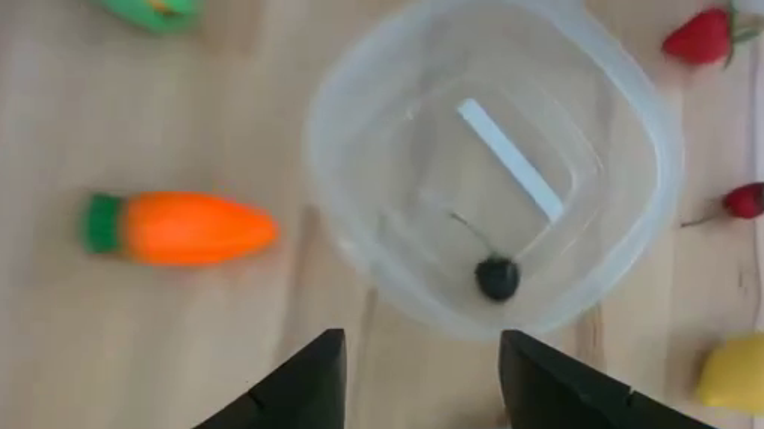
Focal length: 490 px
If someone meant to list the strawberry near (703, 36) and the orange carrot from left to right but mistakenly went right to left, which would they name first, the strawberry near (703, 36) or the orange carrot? the strawberry
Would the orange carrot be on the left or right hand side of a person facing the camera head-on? right
